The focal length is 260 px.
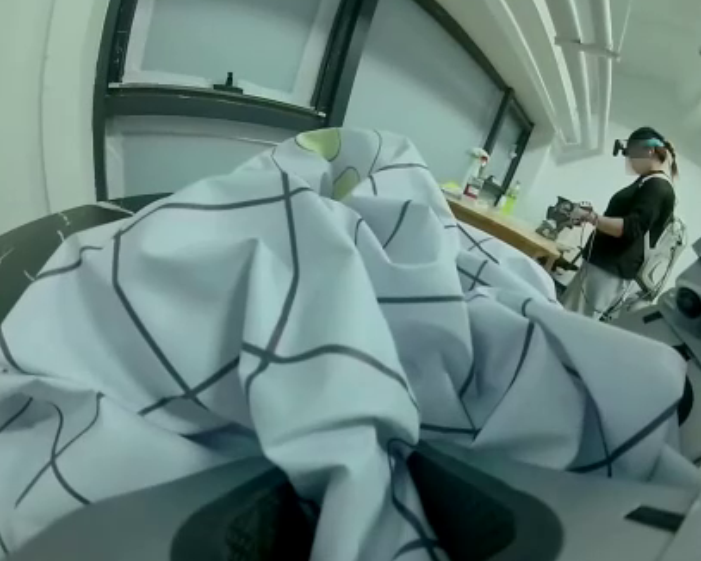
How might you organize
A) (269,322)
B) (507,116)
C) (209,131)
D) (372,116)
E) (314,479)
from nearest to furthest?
(314,479) → (269,322) → (209,131) → (372,116) → (507,116)

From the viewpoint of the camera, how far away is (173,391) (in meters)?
0.083

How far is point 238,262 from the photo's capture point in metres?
0.098

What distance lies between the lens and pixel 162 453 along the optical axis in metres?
0.070

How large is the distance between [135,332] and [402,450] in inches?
4.35

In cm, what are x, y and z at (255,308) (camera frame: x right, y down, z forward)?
(-3.3, 0.9, 8.7)

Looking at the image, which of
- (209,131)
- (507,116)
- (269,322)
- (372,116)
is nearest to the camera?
(269,322)

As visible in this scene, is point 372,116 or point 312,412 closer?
point 312,412

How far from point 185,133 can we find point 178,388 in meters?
1.100

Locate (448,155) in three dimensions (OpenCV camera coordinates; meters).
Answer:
(0.744, -0.984, 1.870)

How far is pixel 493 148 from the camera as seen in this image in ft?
7.390

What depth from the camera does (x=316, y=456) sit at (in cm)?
6.3

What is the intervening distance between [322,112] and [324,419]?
51.03 inches

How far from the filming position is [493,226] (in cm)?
87.2

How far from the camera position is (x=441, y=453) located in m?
0.071

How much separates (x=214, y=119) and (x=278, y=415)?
1146 millimetres

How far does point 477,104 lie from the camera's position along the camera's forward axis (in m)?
1.762

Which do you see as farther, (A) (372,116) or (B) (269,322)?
(A) (372,116)

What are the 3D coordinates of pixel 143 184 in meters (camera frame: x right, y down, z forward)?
(-0.770, -0.377, 0.824)

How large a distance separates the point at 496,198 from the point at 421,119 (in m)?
1.887

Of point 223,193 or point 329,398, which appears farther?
point 223,193

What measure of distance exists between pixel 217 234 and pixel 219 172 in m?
1.106

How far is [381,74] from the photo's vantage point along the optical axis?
1168mm
